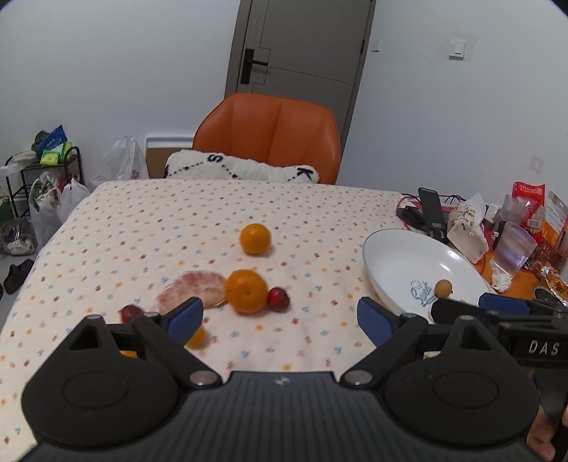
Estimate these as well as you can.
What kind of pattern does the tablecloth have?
It has small orange-brown motifs scattered over a pale background.

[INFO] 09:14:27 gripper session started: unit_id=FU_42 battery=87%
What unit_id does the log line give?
FU_42

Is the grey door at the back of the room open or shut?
The grey door is shut.

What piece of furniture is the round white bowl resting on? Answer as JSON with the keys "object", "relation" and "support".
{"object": "white bowl", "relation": "on", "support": "table"}

